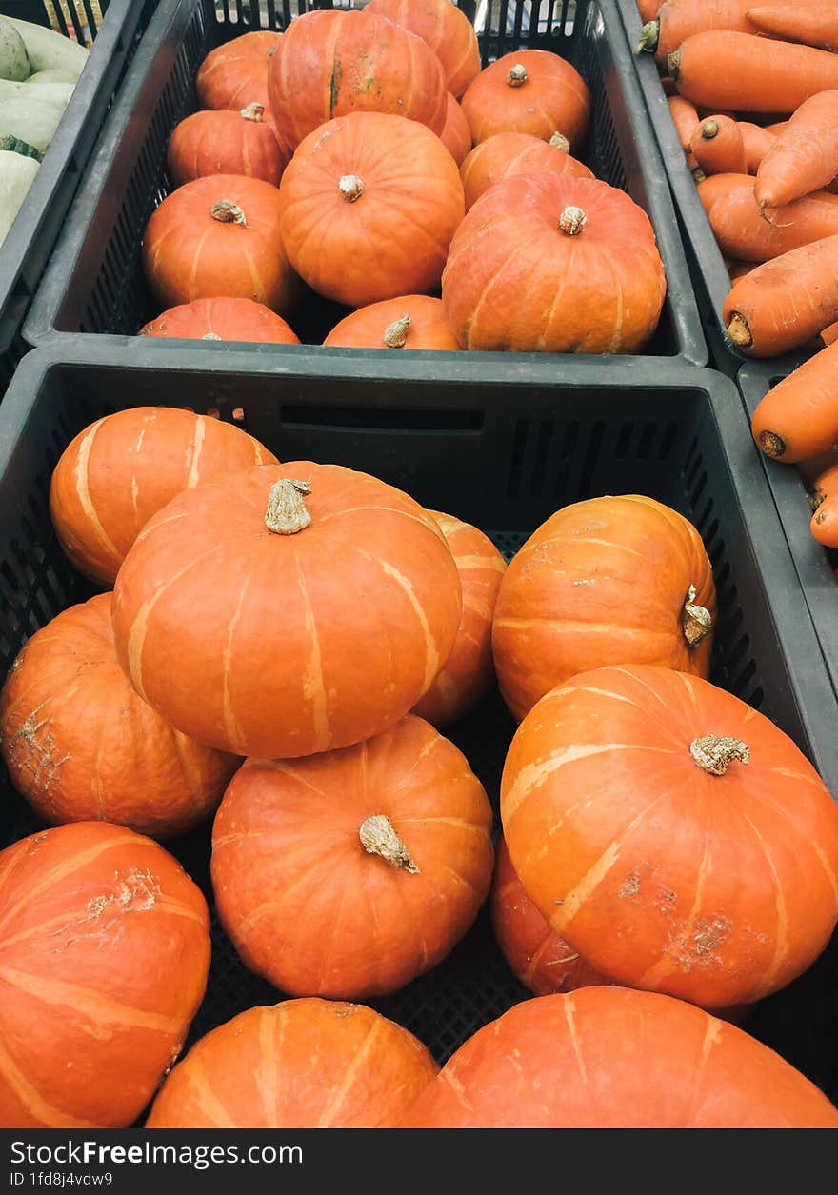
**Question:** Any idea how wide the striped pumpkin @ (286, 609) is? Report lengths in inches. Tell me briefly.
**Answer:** Around 7.7 inches across.

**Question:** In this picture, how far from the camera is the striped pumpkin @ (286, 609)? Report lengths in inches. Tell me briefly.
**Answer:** About 24.7 inches from the camera.

